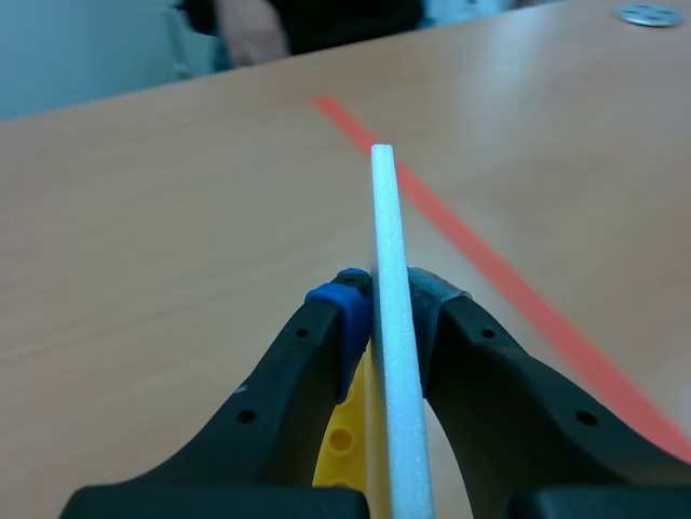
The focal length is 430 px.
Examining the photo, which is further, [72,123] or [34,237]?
[72,123]

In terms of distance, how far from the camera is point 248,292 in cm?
24.8

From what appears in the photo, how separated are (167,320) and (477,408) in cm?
19.2

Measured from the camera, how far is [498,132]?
1.189ft

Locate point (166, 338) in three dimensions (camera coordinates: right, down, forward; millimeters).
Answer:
(-98, 38, 227)

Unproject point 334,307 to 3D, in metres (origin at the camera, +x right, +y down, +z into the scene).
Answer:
(-0.004, 0.010, 0.105)

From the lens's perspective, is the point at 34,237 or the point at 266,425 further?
the point at 34,237

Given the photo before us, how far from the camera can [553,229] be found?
28.3 centimetres

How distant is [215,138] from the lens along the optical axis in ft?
1.158

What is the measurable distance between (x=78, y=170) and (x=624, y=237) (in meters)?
0.398

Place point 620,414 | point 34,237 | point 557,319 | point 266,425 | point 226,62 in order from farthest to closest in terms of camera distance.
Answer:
point 226,62, point 34,237, point 557,319, point 620,414, point 266,425

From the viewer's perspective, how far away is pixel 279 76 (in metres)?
0.430

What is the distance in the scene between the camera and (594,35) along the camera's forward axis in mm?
511

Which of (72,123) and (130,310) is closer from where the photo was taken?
(130,310)

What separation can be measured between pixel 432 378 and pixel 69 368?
0.648 ft

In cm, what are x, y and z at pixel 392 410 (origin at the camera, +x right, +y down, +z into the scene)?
(0.8, 2.7, 8.1)

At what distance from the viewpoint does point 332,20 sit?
0.679m

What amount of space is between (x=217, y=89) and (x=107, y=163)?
0.137 m

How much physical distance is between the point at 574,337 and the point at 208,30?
76.3 cm

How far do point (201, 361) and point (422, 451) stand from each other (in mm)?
169

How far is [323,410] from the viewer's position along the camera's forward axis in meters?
0.096

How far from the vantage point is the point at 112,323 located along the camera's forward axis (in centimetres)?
23.3

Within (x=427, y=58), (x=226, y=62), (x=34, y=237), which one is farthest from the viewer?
(x=226, y=62)
